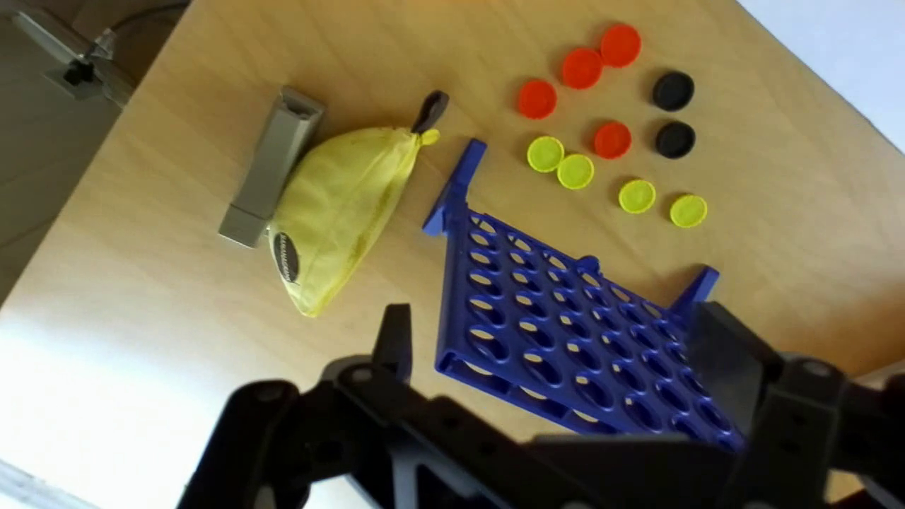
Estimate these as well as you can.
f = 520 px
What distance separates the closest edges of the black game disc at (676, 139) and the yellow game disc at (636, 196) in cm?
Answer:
around 2.7 centimetres
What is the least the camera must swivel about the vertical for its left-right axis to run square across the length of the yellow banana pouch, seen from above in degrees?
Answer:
around 28°
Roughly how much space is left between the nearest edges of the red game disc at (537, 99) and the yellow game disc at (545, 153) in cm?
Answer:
around 1.8 centimetres
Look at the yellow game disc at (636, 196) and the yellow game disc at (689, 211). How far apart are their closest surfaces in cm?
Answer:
around 2.0 centimetres
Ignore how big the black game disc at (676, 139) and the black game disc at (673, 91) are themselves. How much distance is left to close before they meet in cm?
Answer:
around 1.1 centimetres
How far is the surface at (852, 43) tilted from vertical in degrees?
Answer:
around 89°
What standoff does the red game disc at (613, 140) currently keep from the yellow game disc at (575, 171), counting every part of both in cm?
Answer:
around 0.9 centimetres
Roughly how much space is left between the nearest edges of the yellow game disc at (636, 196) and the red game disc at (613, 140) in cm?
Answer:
around 2.7 centimetres
